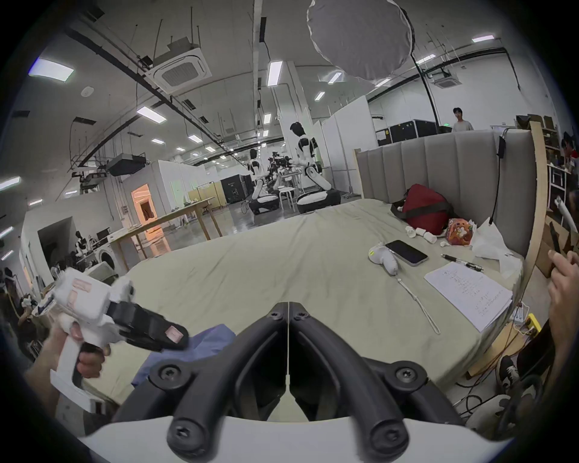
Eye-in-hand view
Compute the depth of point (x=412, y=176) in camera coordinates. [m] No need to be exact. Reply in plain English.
The range from the camera to point (x=412, y=176) is 0.6 m.
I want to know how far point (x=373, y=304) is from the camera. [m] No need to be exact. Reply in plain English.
The camera is separated from point (x=373, y=304) by 0.3 m.
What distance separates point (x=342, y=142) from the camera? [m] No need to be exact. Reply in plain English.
From the viewpoint of this photo, point (x=342, y=142) is 3.0 m away.
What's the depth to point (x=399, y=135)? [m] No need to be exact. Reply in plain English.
From the lens, point (x=399, y=135) is about 3.1 m away.
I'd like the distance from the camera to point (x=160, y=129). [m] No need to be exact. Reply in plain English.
The distance between the camera and point (x=160, y=129) comes out to 5.1 m.
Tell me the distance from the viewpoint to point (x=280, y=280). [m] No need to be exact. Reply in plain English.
The z-distance from the camera to point (x=280, y=280) is 0.5 m.
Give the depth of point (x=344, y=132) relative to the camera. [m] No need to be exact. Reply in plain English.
The camera is separated from point (x=344, y=132) by 2.8 m.
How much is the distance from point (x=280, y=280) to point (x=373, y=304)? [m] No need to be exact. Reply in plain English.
Measured in 3D, the distance from point (x=280, y=280) to point (x=373, y=304) is 0.3 m.
